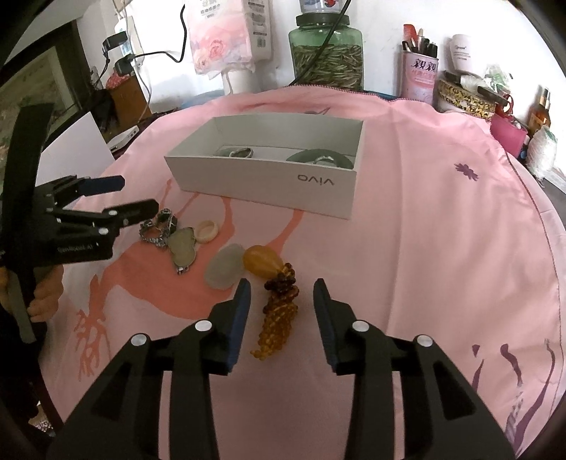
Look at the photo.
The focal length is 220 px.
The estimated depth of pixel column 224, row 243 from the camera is 169 millimeters.
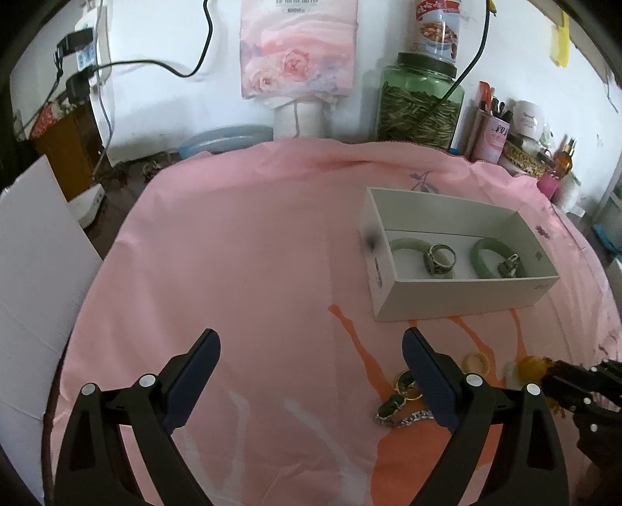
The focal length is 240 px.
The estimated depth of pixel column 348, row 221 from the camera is 218 millimeters.
